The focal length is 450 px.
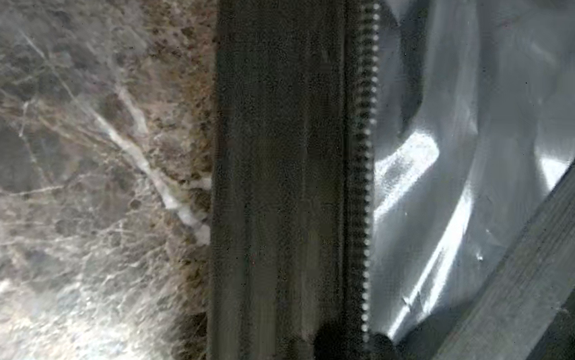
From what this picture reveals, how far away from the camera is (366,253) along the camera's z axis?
8.5cm

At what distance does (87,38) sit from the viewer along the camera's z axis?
0.150 metres

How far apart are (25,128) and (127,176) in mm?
33

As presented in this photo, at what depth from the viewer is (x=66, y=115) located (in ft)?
0.496

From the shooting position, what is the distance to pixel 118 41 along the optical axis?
0.506 feet

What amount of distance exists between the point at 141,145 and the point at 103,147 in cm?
1.2

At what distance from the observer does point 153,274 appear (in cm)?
17.3

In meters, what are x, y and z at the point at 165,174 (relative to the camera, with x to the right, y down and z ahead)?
(-0.043, -0.003, 0.169)

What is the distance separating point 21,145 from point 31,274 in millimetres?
37

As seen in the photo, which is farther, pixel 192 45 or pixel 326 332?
pixel 192 45

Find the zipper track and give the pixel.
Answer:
(363, 55)

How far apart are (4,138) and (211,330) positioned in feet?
0.282

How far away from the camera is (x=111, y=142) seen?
15.9 cm

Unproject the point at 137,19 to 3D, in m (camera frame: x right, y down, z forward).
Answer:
(-0.051, -0.053, 0.156)

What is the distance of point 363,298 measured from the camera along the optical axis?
86 mm

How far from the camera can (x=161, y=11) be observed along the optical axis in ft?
0.522
